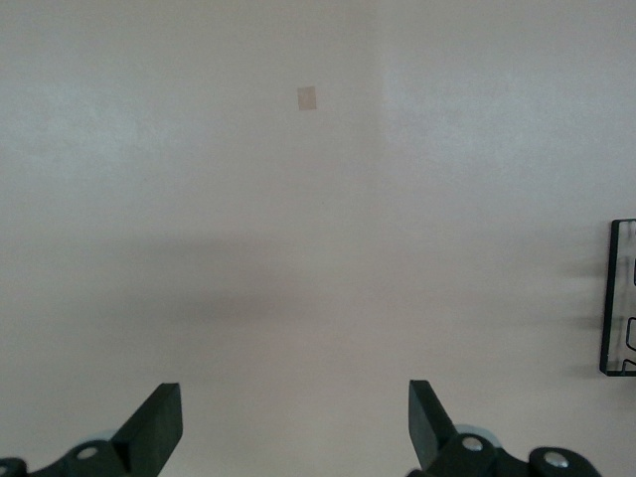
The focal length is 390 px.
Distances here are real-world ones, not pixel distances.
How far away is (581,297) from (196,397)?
591 millimetres

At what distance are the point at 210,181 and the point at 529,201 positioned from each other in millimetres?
443

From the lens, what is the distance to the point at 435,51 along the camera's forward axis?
49.9cm

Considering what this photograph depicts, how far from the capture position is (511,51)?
0.495 metres

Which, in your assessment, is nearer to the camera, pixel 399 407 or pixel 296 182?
pixel 296 182

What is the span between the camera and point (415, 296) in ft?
1.820

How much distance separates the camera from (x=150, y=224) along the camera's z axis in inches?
21.87

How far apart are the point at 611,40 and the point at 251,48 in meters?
0.462

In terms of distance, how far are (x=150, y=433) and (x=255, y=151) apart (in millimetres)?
451

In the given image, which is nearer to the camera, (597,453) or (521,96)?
(521,96)

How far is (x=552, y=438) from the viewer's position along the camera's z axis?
0.582m

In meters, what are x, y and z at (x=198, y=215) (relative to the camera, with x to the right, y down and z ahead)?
(-0.176, -0.040, 0.550)

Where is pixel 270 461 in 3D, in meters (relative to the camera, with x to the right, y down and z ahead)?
(-0.080, 0.349, 0.611)

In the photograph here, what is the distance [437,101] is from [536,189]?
180 millimetres

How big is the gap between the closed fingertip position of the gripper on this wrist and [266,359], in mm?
438

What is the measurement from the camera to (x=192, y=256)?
561mm

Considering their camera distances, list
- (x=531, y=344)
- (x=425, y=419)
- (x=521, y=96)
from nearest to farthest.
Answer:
(x=425, y=419), (x=521, y=96), (x=531, y=344)

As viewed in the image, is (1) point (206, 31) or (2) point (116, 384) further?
(2) point (116, 384)

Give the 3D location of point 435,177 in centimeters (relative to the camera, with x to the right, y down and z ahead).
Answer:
(15.7, -9.0, 52.6)

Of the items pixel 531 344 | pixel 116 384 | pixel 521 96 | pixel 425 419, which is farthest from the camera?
pixel 116 384

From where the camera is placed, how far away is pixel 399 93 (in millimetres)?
510

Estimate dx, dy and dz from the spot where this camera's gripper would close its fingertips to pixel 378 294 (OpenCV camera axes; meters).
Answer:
(0.093, 0.013, 0.393)

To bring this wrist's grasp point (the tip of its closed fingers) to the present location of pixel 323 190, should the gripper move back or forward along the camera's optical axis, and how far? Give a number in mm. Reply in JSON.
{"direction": "forward", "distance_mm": 372}

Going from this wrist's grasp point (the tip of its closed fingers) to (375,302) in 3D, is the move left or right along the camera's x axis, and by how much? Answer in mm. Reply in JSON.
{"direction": "right", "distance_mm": 89}

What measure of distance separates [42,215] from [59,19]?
0.270 m

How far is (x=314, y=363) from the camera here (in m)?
0.579

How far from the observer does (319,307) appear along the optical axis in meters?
0.564
